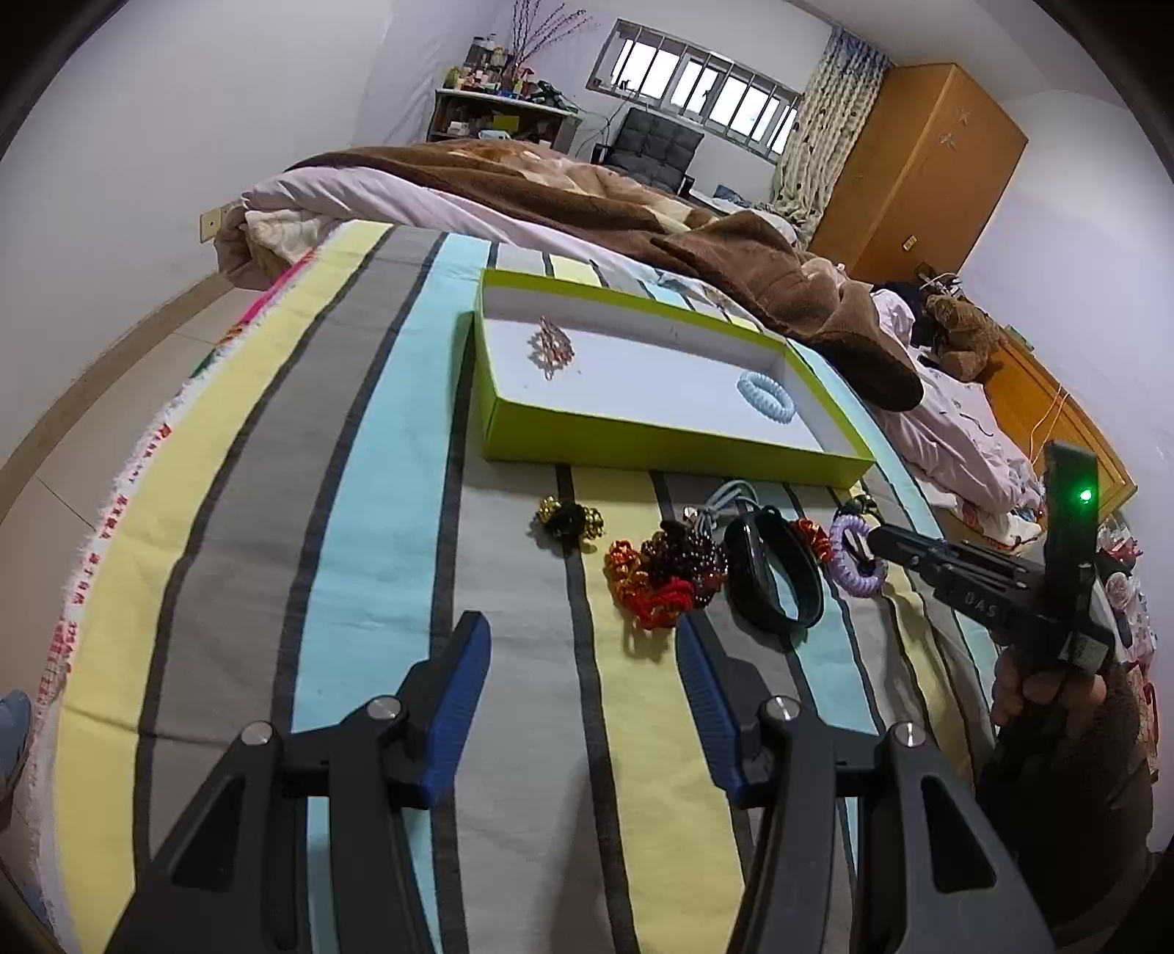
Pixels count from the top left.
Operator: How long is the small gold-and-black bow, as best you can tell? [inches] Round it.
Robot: approx. 1 inch
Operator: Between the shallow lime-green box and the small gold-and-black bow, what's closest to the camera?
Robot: the small gold-and-black bow
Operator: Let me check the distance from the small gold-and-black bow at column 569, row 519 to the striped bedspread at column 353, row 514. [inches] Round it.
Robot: approx. 3 inches
